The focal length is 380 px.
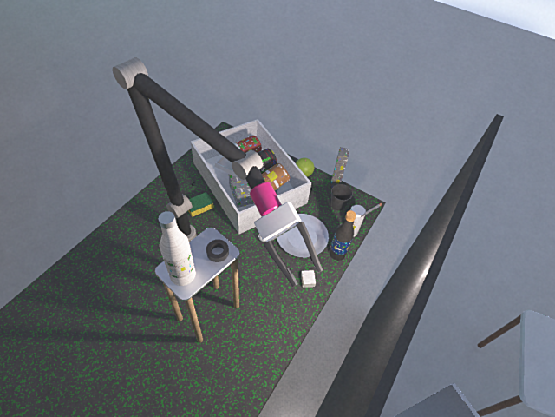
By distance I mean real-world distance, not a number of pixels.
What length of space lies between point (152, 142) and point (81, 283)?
1.807 feet

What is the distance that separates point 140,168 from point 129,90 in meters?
1.950

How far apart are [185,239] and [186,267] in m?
0.081

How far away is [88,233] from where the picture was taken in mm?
2389

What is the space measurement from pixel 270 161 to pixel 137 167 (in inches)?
65.55

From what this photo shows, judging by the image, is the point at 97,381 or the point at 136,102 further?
the point at 97,381

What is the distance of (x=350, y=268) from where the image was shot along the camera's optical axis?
7.725ft

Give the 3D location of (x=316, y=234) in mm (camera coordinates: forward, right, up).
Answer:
(1386, 142, -97)

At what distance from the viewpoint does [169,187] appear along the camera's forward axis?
3.683ft

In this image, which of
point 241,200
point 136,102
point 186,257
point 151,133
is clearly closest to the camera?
point 186,257

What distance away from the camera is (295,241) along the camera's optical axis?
1.362 metres

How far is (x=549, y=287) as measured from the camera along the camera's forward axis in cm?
235.6

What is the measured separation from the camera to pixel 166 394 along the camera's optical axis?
1039mm

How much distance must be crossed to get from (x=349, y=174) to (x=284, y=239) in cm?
161.8

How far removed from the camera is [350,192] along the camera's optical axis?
4.712 feet

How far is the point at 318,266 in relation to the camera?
0.871 m

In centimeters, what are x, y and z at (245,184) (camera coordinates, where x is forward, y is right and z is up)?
(142.1, -11.8, 9.0)

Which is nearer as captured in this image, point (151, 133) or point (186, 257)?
point (186, 257)

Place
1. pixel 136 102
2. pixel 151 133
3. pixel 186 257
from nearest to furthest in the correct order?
1. pixel 186 257
2. pixel 136 102
3. pixel 151 133

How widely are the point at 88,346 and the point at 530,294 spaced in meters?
2.442

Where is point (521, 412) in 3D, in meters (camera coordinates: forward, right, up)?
(1.908, 1.241, -1.033)

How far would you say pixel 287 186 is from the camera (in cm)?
152.2
